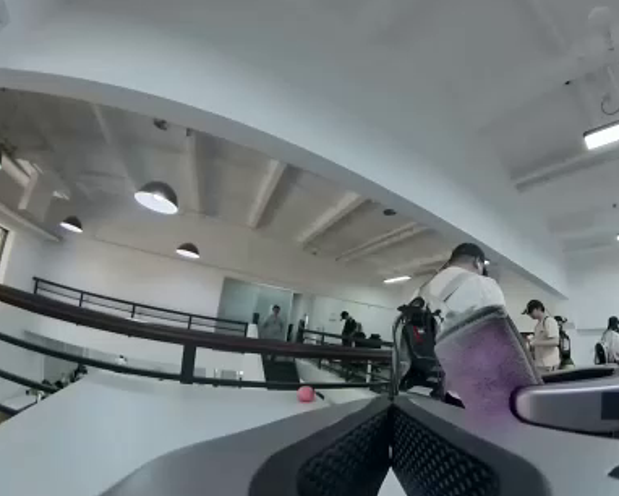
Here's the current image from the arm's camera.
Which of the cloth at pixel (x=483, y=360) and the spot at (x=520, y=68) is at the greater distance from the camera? The spot at (x=520, y=68).
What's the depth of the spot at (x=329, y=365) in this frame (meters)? 5.230 m.
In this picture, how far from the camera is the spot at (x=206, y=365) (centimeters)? 560.1 cm.
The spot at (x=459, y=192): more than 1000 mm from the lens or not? Yes.
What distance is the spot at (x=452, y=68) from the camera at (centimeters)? 198.1 cm.
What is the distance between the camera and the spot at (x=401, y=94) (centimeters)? 225.5 cm.
